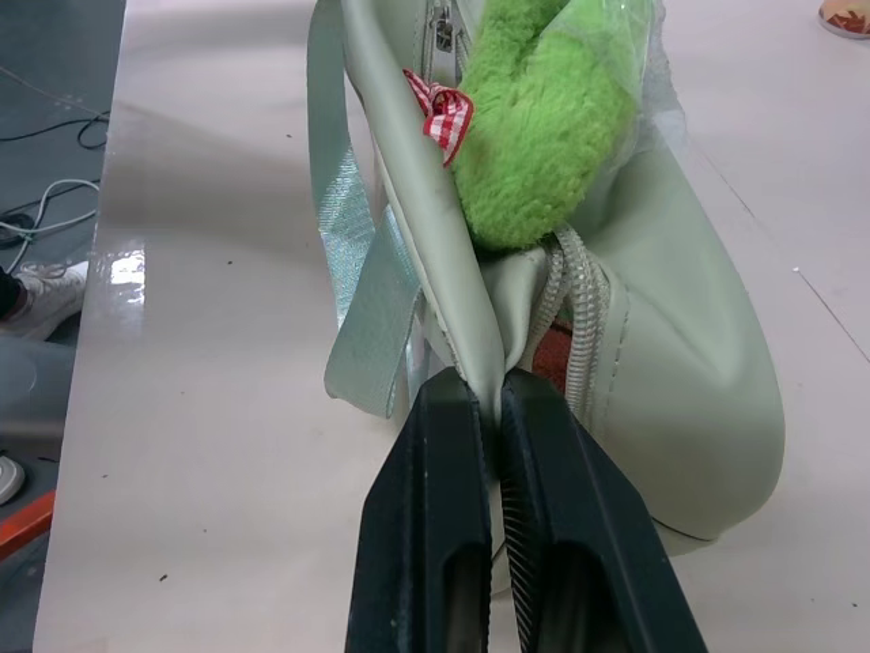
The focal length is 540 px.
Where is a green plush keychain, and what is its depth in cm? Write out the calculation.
Location: (525, 129)
Opposite edges: (475, 110), (630, 133)
Size in the image = sqrt((630 - 475)**2 + (133 - 110)**2) = 157 px
Actual size ~ 2.9 cm
Depth = focal length * actual size / size in the image = 540 * 2.9 / 157 = 10.0 cm
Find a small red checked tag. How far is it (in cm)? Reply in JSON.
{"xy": [442, 110], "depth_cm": 10.0}
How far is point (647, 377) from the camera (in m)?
0.104
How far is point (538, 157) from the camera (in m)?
0.095
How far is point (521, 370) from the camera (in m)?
0.090
